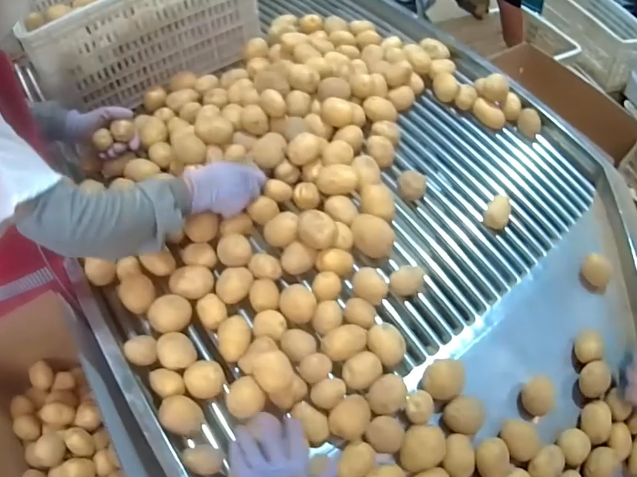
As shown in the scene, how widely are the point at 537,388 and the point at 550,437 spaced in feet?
0.282

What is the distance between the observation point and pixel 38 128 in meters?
0.777

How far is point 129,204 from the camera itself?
596 mm

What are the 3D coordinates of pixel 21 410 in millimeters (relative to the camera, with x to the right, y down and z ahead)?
(-562, 340, 750)

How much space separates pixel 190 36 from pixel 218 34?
6.5 centimetres

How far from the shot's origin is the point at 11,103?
0.553 metres

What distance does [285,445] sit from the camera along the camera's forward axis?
1.889 feet

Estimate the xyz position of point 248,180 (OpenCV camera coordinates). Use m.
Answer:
(-0.108, -0.090, 0.730)

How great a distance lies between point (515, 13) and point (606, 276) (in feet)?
3.696

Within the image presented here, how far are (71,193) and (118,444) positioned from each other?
0.379m

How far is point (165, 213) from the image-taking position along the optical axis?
639 millimetres

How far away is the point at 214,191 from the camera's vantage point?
2.313 ft

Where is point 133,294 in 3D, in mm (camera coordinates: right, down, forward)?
(-293, 89, 717)

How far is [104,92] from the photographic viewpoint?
0.924 metres

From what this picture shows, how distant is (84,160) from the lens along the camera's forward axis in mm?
874

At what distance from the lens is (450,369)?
0.658 m
